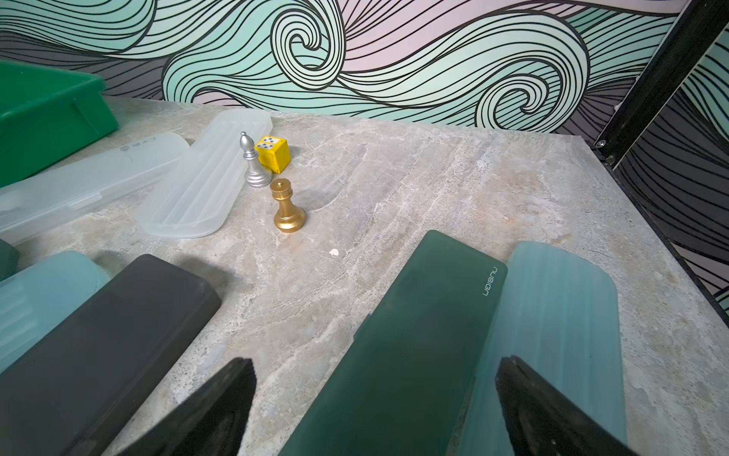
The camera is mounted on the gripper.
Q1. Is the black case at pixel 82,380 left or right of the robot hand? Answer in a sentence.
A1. From the hand's current position, the black case at pixel 82,380 is to the left.

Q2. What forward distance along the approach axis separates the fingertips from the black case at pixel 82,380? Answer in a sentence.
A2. Along the gripper's pointing direction, the black case at pixel 82,380 lies ahead of the fingertips by 3.0cm.

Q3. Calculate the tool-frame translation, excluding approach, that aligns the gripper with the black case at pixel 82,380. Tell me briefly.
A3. Go 16.5cm left and 5.2cm down.

